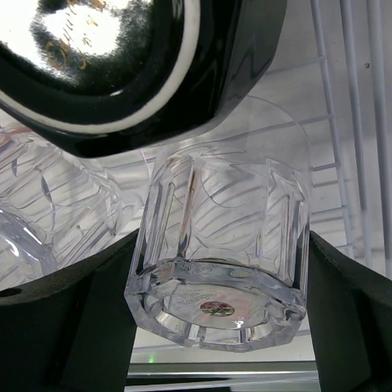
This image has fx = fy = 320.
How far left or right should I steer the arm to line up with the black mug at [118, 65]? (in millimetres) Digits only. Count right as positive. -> -15
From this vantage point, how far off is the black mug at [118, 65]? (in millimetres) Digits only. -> 57
